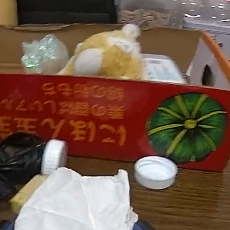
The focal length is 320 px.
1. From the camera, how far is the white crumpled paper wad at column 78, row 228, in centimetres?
approximately 12.6 cm
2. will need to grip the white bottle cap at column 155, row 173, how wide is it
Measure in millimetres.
approximately 32 mm
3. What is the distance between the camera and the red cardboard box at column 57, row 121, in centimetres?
approximately 24.3 cm
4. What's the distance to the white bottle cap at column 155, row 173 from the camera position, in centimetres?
approximately 22.1 cm
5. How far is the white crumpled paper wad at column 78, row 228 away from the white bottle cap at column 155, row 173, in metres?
approximately 0.112 m
